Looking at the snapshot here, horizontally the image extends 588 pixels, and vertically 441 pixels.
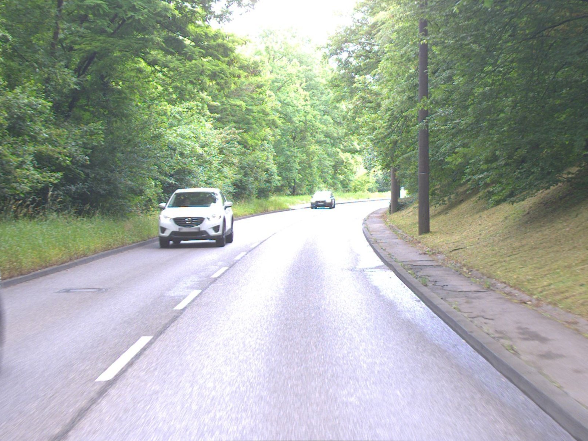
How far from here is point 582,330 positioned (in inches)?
491

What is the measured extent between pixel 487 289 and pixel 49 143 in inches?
668

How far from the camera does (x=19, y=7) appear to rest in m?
35.0

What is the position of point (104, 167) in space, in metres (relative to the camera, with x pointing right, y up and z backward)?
(-5.85, 1.64, -38.88)

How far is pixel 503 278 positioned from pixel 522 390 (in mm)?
9622

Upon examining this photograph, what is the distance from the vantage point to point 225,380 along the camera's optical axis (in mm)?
10384

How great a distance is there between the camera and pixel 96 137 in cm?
3793

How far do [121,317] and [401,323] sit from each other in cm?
345

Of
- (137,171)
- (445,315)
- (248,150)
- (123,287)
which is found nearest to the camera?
(445,315)

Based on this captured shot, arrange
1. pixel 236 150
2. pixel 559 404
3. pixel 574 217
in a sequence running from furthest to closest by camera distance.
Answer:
1. pixel 236 150
2. pixel 574 217
3. pixel 559 404

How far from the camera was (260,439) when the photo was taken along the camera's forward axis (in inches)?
311

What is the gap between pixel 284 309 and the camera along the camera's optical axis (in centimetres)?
1660

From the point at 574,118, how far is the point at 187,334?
1936 centimetres

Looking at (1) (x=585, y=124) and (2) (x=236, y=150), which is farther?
(2) (x=236, y=150)

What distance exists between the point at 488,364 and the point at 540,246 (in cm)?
1198

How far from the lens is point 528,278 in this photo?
18.1 metres

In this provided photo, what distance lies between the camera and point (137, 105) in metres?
41.5

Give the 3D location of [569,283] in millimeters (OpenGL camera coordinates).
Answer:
(3623, -817, -16501)

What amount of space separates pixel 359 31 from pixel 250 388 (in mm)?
70389

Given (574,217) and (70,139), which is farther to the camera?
(70,139)

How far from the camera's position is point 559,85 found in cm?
2997

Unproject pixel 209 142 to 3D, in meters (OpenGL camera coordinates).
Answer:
(-3.76, 3.46, -55.99)
